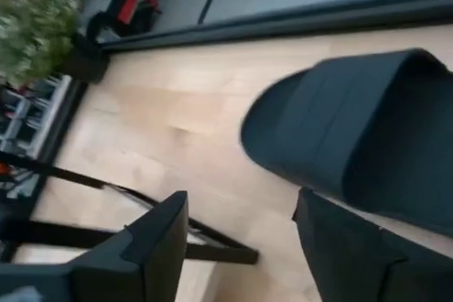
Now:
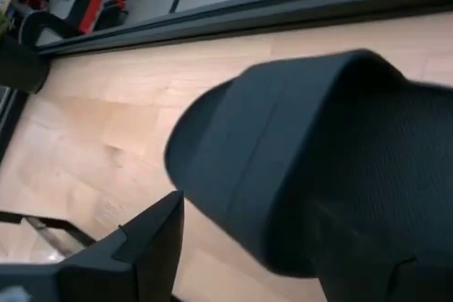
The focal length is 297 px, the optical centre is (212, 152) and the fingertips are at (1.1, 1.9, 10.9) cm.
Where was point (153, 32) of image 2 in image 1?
[216, 33]
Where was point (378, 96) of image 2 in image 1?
[428, 84]
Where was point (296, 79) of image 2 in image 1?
[366, 70]
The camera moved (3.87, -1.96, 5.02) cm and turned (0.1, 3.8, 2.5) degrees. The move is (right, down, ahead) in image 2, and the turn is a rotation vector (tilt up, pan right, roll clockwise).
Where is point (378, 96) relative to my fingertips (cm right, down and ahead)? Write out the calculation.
In image 1: (428, 84)
Lens distortion: small, but there's too little parallax to triangulate reliably
Depth by eye ≈ 12.0 cm
Right of the camera = (x − centre x) × depth ÷ focal length = (378 − 212) × 12.0 ÷ 297 = 6.7 cm
Down from the camera = (y − centre y) × depth ÷ focal length = (96 − 152) × 12.0 ÷ 297 = -2.3 cm
From the fingertips = (right, down, depth) − fingertips = (6.7, -2.3, 12.0) − (1.1, 1.9, 10.9) = (5.6, -4.2, 1.1) cm
Between the fingers? no
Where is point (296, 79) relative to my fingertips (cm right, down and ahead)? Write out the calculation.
In image 1: (366, 70)
Lens distortion: small
Corrected for the turn = (366, 70) rotated by (-0.1, -3.8, -2.5) degrees = (338, 67)
Parallax in x = 338 − 296 = 42 px
Pixels from centre = 338 − 212 = 126 px
Depth = (focal length × move right − pixels from centre × move ahead) ÷ parallax = (297 × 3.87 − 126 × 5.02) ÷ 42 = (1149.39 − 632.52) ÷ 42 = 516.87 ÷ 42 = 12.3 cm
Right of the camera = (x − centre x) × depth ÷ focal length = (296 − 212) × 12.3 ÷ 297 = 3.5 cm
Down from the camera = (y − centre y) × depth ÷ focal length = (79 − 152) × 12.3 ÷ 297 = -3.0 cm
From the fingertips = (right, down, depth) − fingertips = (3.5, -3.0, 12.3) − (1.1, 1.9, 10.9) = (2.4, -4.9, 1.4) cm
Between the fingers? no
